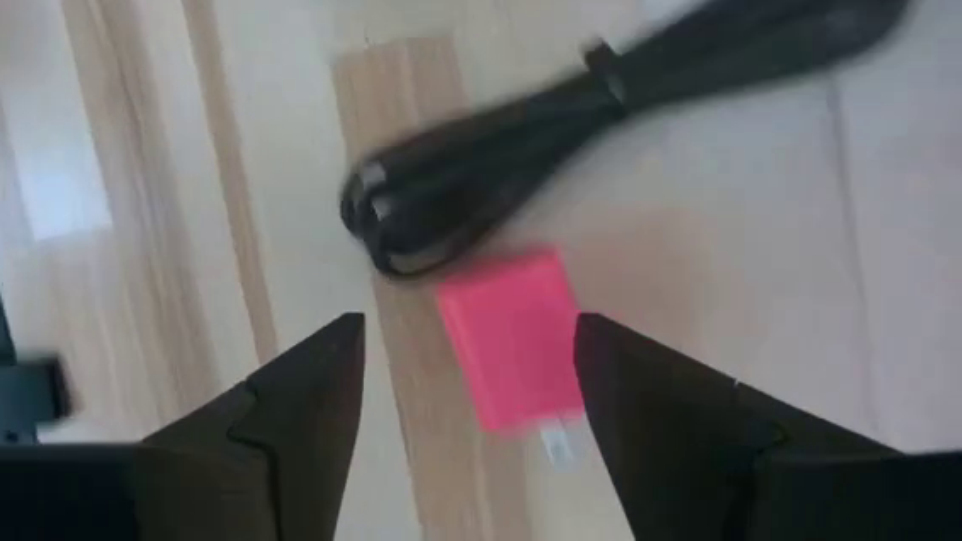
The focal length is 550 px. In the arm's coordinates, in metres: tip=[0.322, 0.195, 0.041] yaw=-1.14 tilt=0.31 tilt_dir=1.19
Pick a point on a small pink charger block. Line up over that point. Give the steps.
Small pink charger block: at (507, 303)
Spot straight below the gripper: (484, 305)
Offset right in the image ≈ 0.006 m
Offset up in the image ≈ 0.001 m
Image right, in the arm's axes = (cos(yaw), sin(yaw)) = (cos(-1.14), sin(-1.14)) = (0.418, -0.909)
Image up, in the arm's axes = (-sin(yaw), cos(yaw)) = (0.909, 0.418)
Move = offset right * image right + offset up * image up = 0.006 * (0.418, -0.909) + 0.001 * (0.909, 0.418) = (0.003, -0.005) m
Goal = tip + move = (0.322, 0.195) + (0.003, -0.005) = (0.325, 0.190) m
Distance to move = sqrt(0.003^2 + (-0.005)^2) = 0.006 m
Lined up before the move (within 0.02 m)? 0.006 < 0.02, so yes
